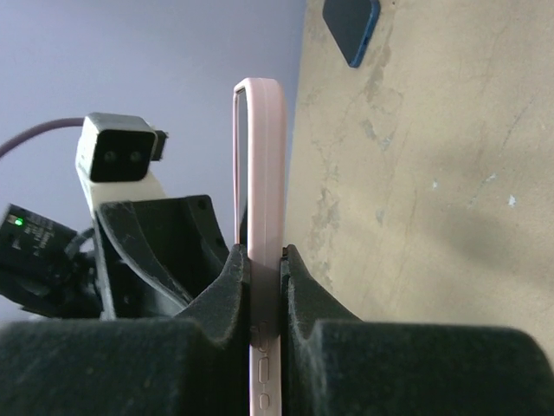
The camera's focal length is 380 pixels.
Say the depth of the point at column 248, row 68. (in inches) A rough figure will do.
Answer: roughly 26 inches
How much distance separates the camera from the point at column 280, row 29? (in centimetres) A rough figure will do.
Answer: roughly 64 centimetres
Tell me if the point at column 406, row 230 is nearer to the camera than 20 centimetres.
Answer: no
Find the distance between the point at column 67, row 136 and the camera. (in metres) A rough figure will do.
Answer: roughly 0.62 metres
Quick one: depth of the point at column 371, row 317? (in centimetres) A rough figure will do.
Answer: roughly 38 centimetres
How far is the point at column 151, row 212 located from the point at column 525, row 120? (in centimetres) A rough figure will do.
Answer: roughly 23 centimetres
